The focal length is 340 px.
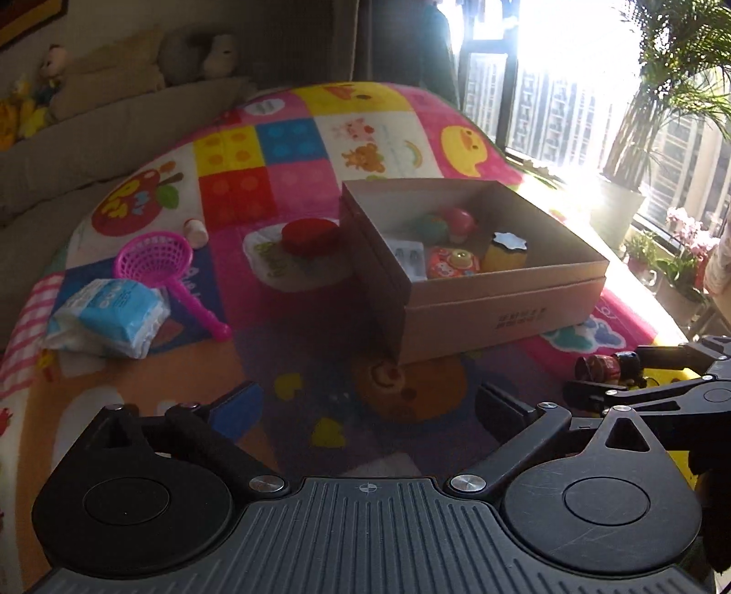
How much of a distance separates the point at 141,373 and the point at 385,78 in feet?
4.163

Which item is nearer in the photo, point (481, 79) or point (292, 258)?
point (292, 258)

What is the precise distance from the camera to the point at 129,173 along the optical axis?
90.2 cm

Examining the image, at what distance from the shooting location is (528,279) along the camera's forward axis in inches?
8.76

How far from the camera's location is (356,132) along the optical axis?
0.528 m

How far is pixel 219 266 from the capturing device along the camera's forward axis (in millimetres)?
332

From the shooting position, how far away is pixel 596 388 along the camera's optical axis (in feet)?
0.586

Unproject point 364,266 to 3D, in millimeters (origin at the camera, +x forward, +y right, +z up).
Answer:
(292, -2, 30)

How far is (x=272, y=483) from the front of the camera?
0.204 feet

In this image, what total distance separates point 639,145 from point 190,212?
1.854 metres

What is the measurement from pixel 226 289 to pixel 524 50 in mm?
2945

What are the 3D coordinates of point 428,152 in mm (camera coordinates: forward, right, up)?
(573, 113, 270)

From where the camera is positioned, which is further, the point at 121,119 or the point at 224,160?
the point at 121,119

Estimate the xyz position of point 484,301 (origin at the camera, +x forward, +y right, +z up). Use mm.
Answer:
(220, 79, 0)

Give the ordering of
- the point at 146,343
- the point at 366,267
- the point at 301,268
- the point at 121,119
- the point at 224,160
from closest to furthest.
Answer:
the point at 146,343 → the point at 366,267 → the point at 301,268 → the point at 224,160 → the point at 121,119

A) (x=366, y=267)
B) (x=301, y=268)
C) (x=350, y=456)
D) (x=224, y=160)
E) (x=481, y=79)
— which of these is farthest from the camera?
(x=481, y=79)

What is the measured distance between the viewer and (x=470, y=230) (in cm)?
36.9

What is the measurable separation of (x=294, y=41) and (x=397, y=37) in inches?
16.18

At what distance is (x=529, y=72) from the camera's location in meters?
2.023

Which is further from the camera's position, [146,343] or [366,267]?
[366,267]

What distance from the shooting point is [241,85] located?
3.125ft

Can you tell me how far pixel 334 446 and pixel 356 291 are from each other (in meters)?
0.152

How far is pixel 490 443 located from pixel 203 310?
0.233 m
